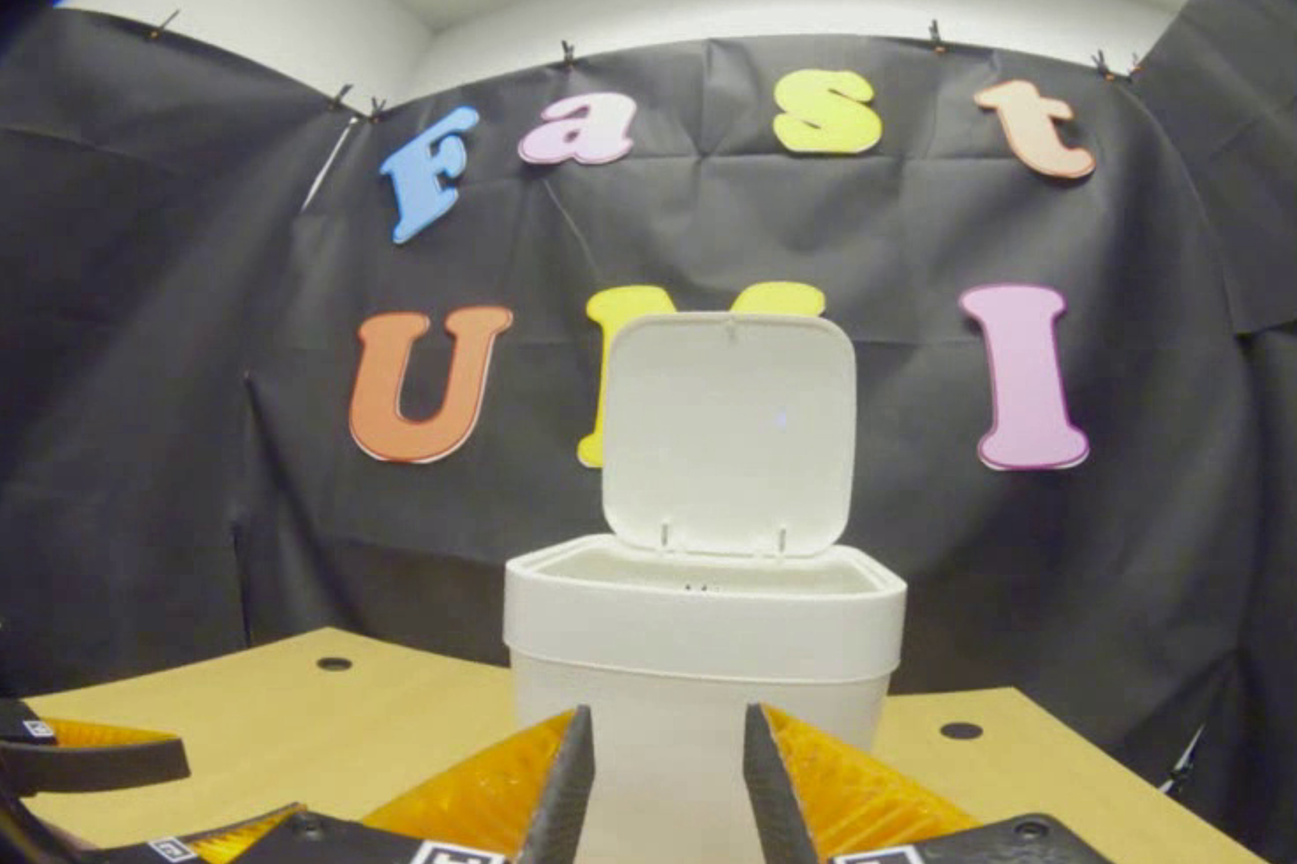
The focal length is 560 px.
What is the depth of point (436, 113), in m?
0.970
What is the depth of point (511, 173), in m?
0.893
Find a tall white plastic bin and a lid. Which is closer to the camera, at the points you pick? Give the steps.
Tall white plastic bin: at (693, 612), depth: about 23.5 cm
Lid: at (732, 383), depth: about 41.1 cm
Comparison: 23.5 < 41.1
Answer: tall white plastic bin
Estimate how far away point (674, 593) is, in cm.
23.7
